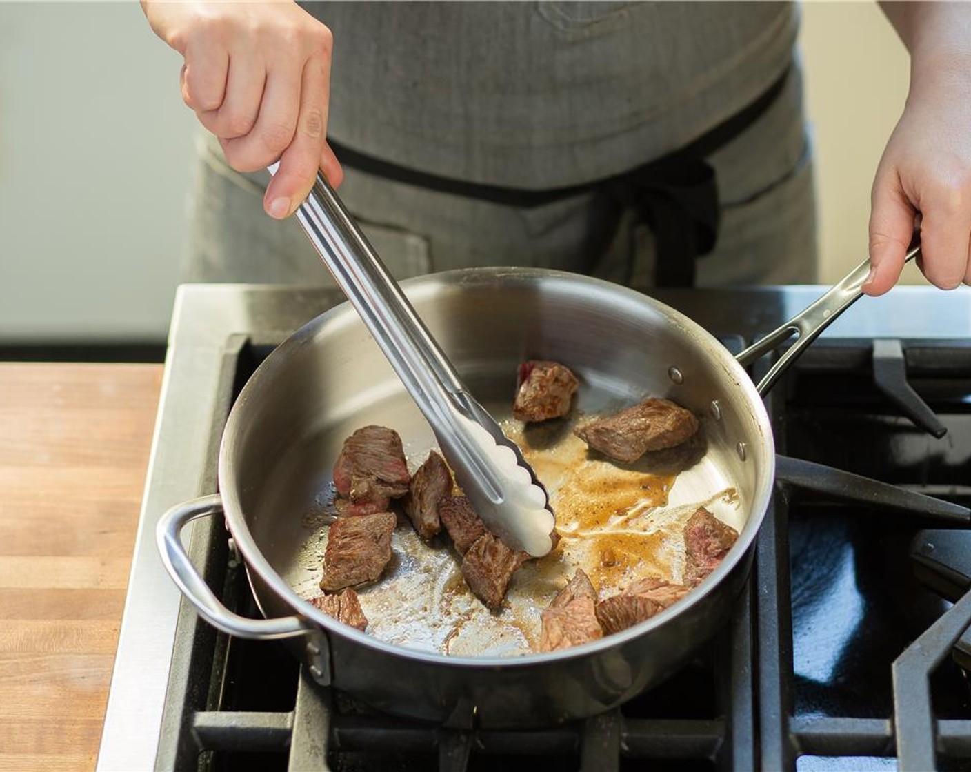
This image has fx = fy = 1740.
The span of the browned beef chunk at pixel (639, 429) along its longest direction is 0.065 metres.
The browned beef chunk at pixel (639, 429) is at a depth of 0.943 metres.
The metal tongs has a depth from the camera of 0.893 metres.
